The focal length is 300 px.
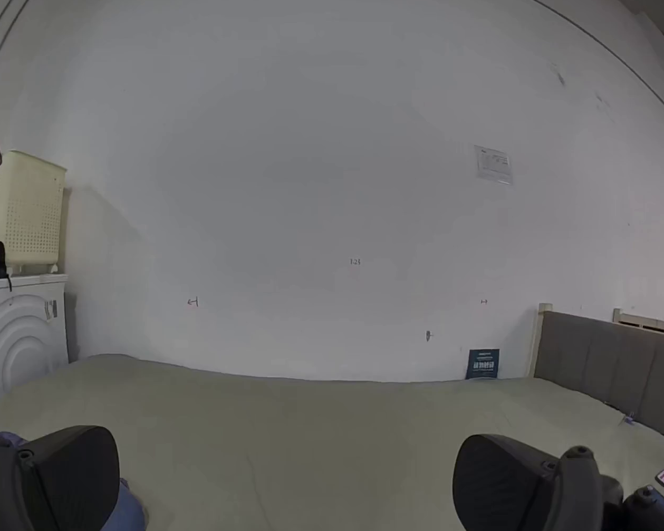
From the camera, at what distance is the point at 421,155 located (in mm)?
1226

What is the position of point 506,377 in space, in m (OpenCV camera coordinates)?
(0.860, 0.513, 1.237)

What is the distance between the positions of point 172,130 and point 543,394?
73.79 inches

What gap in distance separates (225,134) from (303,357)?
97.7 centimetres

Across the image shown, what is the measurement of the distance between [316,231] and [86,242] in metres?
1.049

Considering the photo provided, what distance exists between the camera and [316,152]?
1.171 metres

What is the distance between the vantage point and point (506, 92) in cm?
130.8

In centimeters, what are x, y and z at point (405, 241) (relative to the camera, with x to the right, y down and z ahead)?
(30.2, -10.1, 120.6)

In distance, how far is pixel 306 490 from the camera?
0.442 meters

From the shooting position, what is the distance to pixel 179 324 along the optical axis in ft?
3.569

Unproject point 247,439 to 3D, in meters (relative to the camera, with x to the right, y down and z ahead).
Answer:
(-0.189, 0.405, 0.595)

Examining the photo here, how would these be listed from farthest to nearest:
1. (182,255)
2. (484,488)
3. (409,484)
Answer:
1. (182,255)
2. (409,484)
3. (484,488)

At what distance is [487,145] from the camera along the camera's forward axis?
127.3cm

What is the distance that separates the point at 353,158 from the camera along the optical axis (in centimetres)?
118.9

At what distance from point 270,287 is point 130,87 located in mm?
1223

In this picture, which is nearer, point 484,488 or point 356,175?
point 484,488

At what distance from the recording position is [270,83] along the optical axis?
1155 millimetres

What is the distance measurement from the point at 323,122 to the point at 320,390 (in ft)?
3.470

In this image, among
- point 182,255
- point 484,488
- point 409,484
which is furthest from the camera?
point 182,255

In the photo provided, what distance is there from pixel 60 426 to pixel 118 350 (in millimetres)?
695

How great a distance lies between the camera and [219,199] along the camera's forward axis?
3.678 ft

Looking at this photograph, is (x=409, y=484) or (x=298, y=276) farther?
(x=298, y=276)

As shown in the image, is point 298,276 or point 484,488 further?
point 298,276
